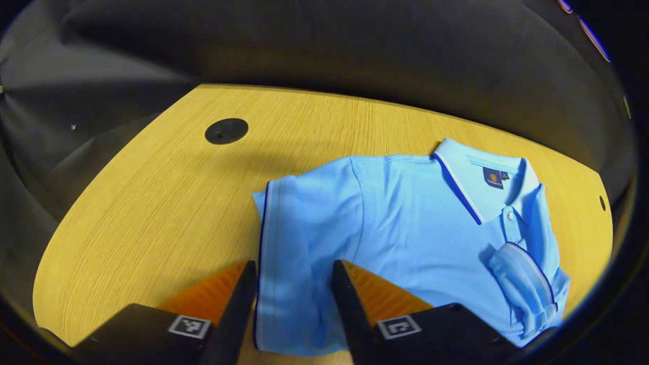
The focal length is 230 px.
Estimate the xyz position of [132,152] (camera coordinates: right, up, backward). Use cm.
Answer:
(-22.0, 3.6, -18.9)

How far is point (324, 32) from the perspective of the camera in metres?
0.190

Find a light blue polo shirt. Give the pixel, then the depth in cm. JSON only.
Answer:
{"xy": [424, 227], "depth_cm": 16.8}

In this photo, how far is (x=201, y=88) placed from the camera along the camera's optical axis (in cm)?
27.7

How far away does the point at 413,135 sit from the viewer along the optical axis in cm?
24.5

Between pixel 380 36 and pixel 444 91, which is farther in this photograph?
pixel 444 91

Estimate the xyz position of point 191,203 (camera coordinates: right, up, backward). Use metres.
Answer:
(-0.111, -0.023, -0.166)

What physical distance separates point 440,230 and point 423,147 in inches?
4.49

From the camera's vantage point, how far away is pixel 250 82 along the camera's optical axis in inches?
10.79

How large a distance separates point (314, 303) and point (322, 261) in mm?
35

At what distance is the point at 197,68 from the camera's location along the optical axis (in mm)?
244

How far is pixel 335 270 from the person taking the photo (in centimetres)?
13.7

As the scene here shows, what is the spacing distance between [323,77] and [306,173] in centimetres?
15.1

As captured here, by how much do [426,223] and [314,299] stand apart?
109 mm

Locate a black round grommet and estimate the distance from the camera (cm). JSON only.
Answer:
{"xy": [226, 130], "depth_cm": 22.5}

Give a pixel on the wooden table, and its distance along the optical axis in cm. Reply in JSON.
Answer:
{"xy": [155, 213], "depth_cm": 15.3}

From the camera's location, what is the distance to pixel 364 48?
205 mm

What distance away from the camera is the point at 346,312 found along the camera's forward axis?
0.314ft

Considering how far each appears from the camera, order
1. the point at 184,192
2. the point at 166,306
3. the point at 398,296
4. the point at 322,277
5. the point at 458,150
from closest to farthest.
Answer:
the point at 166,306 → the point at 398,296 → the point at 322,277 → the point at 184,192 → the point at 458,150

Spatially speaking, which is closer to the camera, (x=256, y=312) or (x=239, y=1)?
(x=256, y=312)
